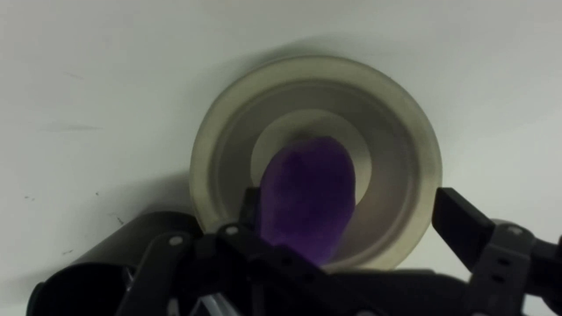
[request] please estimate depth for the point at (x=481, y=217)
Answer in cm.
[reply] Roughly 12.7 cm
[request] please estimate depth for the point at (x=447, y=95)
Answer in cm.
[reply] Roughly 21.8 cm
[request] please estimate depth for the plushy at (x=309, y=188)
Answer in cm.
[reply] Roughly 18.3 cm
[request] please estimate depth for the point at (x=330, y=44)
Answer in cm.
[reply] Roughly 21.5 cm
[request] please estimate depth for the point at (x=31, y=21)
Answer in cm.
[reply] Roughly 22.5 cm
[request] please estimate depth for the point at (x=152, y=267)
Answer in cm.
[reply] Roughly 9.6 cm
